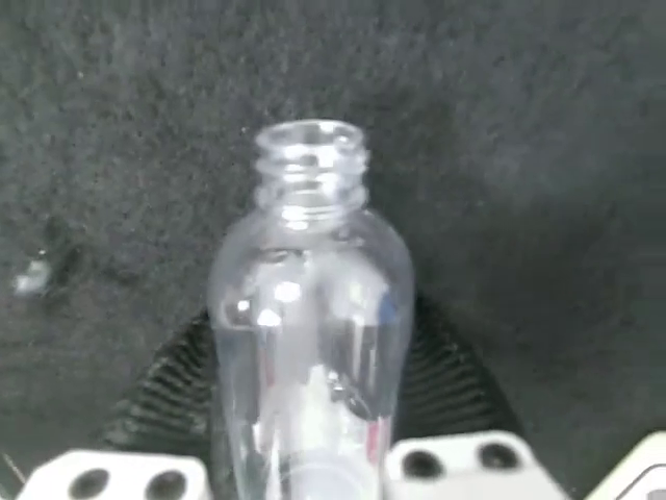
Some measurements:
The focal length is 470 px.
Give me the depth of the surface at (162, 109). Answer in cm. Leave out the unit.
10.5

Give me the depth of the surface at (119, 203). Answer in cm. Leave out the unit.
11.8

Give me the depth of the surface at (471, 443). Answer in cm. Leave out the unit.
8.1

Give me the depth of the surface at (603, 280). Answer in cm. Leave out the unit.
11.6

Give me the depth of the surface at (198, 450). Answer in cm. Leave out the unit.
8.5

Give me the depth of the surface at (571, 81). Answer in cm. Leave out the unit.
9.4

